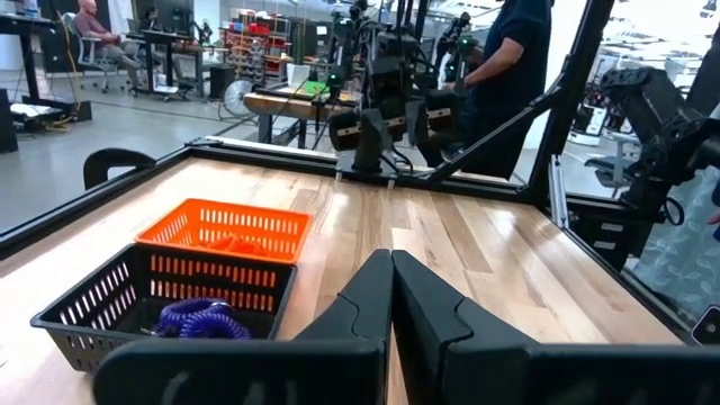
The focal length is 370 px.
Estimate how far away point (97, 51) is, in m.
3.421
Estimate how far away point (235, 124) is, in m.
3.216
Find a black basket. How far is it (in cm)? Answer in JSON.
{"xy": [108, 308], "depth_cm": 30.4}
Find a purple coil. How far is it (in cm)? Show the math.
Position in the image: (206, 325)
Edges: (184, 324), (242, 326)
Span in pixels = √((242 - 184)² + (326 - 324)²) = 58 px
Physical span ≈ 4.4 cm
Distance = focal length × physical span / span in pixels = 370 × 4.4 / 58 = 28.1 cm
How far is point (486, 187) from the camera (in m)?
0.779
